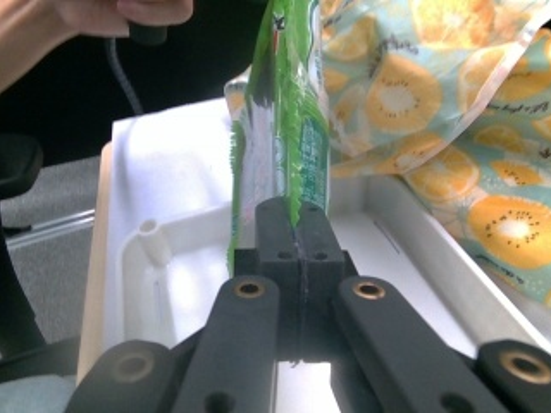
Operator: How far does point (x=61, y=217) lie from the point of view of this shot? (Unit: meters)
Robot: ~1.342 m
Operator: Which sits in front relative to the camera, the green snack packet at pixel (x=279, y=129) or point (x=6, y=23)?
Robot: the green snack packet at pixel (x=279, y=129)
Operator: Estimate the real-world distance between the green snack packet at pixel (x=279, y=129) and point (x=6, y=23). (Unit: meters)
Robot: ~0.271 m
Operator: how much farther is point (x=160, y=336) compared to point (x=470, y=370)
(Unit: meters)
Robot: ~0.185 m
